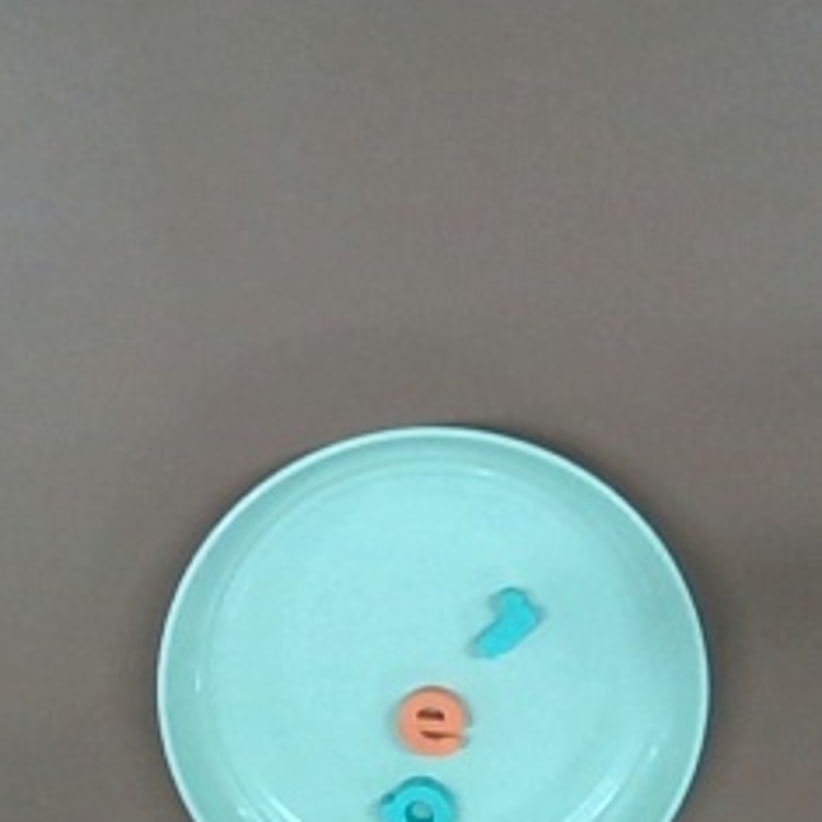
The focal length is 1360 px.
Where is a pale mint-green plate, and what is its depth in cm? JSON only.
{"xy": [334, 599], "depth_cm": 50.2}
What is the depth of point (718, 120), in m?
0.476
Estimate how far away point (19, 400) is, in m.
0.497
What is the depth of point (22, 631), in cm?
51.1
